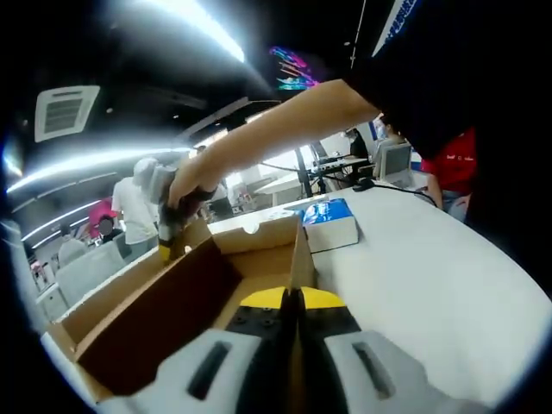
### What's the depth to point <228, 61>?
Point <228, 61> sits about 229.6 cm away.

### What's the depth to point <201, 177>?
Point <201, 177> sits about 27.0 cm away.

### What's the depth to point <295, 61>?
Point <295, 61> sits about 82.5 cm away.

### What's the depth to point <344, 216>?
Point <344, 216> sits about 31.1 cm away.

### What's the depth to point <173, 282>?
Point <173, 282> sits about 17.8 cm away.

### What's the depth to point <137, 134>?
Point <137, 134> sits about 272.7 cm away.

